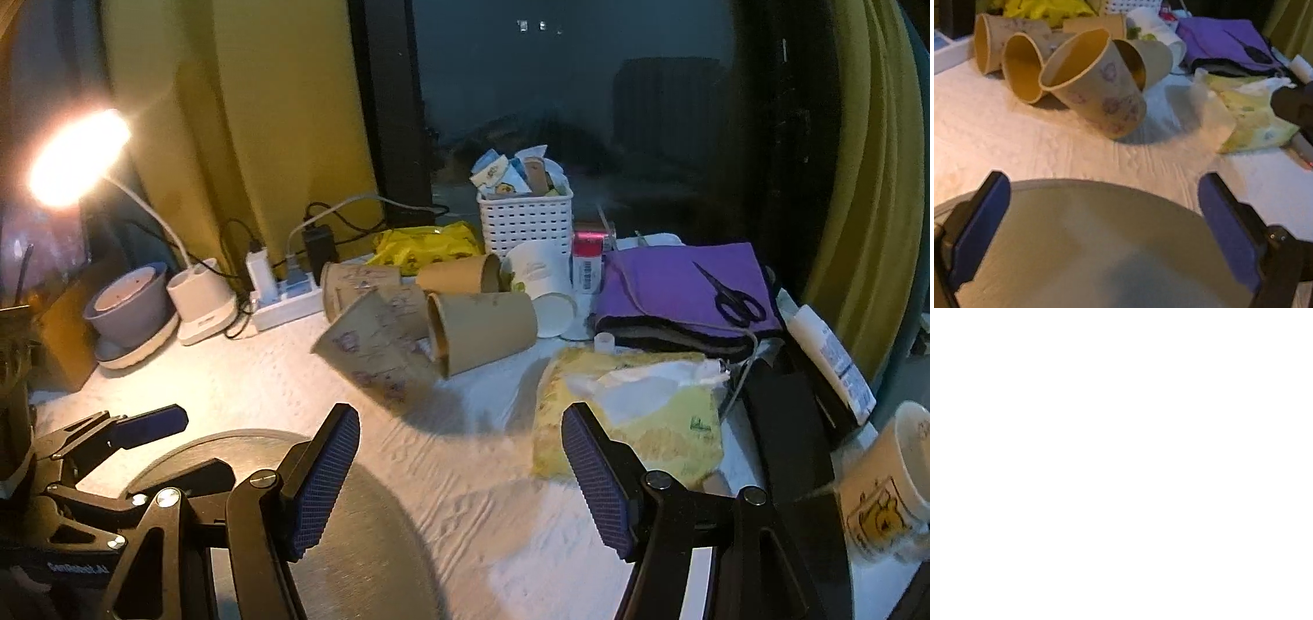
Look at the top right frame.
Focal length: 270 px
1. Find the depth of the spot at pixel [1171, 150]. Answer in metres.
about 0.28 metres
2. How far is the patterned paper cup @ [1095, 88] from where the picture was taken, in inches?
about 8 inches
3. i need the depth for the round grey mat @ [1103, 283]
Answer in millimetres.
about 169 millimetres
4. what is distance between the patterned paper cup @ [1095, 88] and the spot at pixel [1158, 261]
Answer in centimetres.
about 14 centimetres
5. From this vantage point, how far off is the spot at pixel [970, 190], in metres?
about 0.19 metres
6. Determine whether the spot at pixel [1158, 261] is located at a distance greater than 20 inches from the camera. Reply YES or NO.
NO
